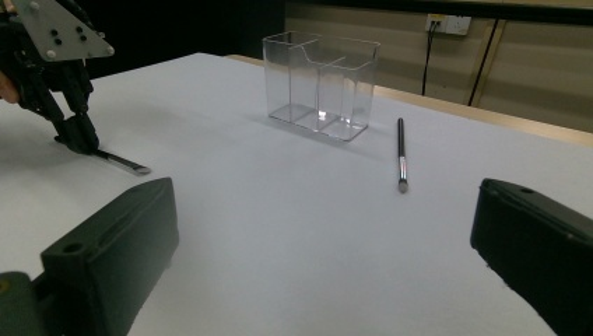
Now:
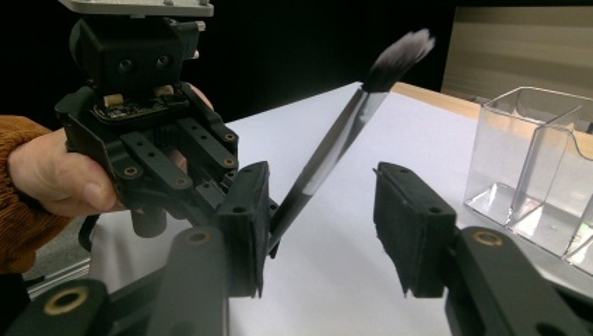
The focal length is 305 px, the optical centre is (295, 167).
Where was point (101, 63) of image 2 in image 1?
moved
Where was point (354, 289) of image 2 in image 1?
[186, 166]
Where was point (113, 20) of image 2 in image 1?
out of view
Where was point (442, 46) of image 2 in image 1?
hidden
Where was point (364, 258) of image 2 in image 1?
[195, 150]
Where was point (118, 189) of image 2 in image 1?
moved
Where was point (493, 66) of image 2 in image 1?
hidden
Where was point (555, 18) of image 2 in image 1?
[355, 19]
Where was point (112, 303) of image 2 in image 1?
on the gripper
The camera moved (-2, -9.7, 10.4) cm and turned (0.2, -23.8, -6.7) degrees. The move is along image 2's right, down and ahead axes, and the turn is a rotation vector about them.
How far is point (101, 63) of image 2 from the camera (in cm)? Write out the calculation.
In image 1: it moved, so can't triangulate
Depth by eye ≈ 13.2 cm
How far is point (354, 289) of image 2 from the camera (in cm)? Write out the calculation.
In image 1: (186, 166)
Lens distortion: small
With the camera's turn undone = (186, 166) rotated by (-0.2, 23.8, 6.7) degrees = (318, 162)
Disparity in y = 162 - 289 = -127 px
Pixels from centre = 162 - 167 = -5 px
Depth = (focal length · move down - pixels from centre · move ahead) / disparity = (305 · (-9.7) - (-5) · 10.4) / (-127) = (-2958.5 - (-52)) / (-127) = -2906.5 / (-127) = 22.9 cm
